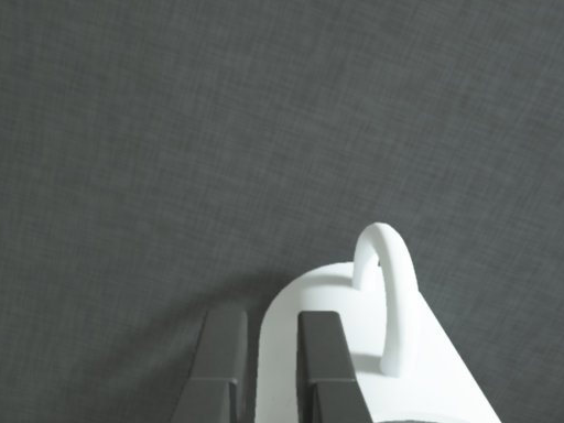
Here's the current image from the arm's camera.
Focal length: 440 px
[request] Please determine whether the mug seen at [378, 378] is closer to the camera than pixel [435, 277].
[reply] Yes.
[request] Please determine whether pixel [278, 242] is closer to the camera than pixel [378, 2].
[reply] No.
[request] Please determine whether pixel [23, 343] is closer to the camera than pixel [232, 137].
[reply] No.
[request] So how far is the mug seen at [378, 378] from pixel [232, 137], in centimetres? Round it. Write numbers in words.
[reply] Eleven centimetres.
[request] In this picture, how far from the camera is pixel [118, 61], in centimetres? Round it. Write numbers in words.
[reply] Eighteen centimetres.
